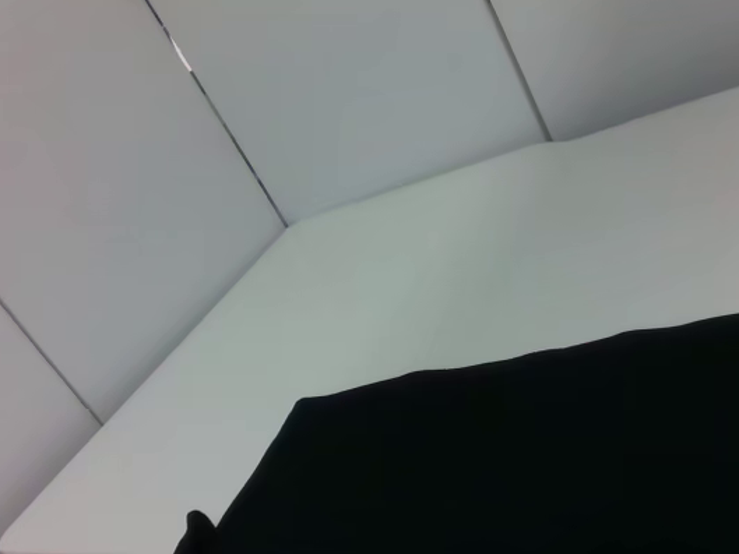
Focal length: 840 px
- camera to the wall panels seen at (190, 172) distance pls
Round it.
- 107 centimetres
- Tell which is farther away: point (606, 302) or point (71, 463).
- point (71, 463)
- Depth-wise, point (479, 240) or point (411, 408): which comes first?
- point (411, 408)
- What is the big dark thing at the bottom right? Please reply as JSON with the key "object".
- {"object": "unidentified solid black shape with a slightly wavy edge"}
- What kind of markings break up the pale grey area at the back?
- Thin, straight dark seams
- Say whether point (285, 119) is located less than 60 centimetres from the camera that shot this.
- no
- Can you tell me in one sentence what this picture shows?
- A tilted view of a plain white surface with pale grey panels behind it and a large, featureless black shape filling the lower right.
